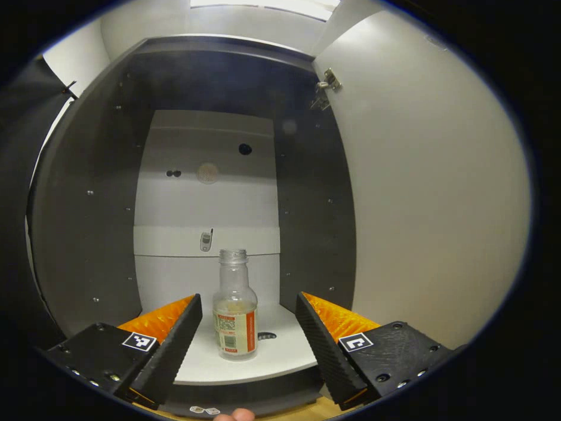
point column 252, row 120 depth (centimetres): 49.1
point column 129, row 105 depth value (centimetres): 22.0
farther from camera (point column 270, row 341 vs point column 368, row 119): point column 270, row 341
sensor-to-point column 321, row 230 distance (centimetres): 30.8
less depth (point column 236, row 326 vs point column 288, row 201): point column 236, row 326
